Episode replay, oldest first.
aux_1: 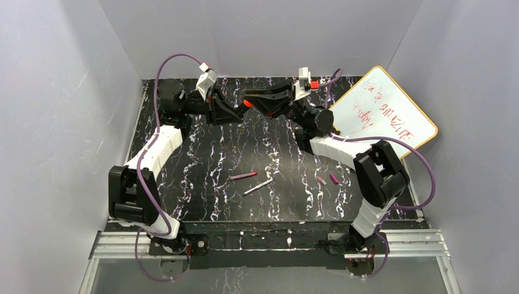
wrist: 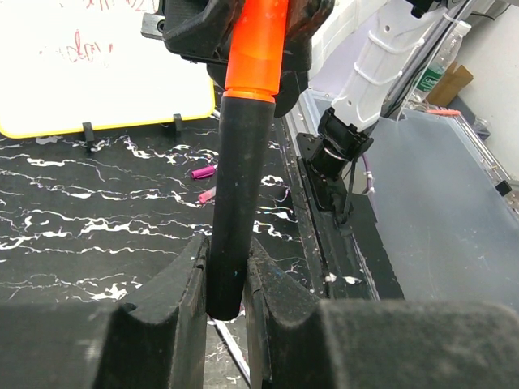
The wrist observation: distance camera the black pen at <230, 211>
about 11.5 cm
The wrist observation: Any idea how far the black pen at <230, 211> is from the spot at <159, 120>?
about 52.7 cm
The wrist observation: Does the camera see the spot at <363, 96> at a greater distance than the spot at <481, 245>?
no
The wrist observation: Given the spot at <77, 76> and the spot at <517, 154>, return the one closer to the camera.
the spot at <77, 76>
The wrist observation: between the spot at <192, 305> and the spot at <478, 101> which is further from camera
the spot at <478, 101>
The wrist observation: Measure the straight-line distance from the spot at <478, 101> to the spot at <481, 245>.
about 234.1 cm
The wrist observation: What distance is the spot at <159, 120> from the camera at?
about 59.8 cm
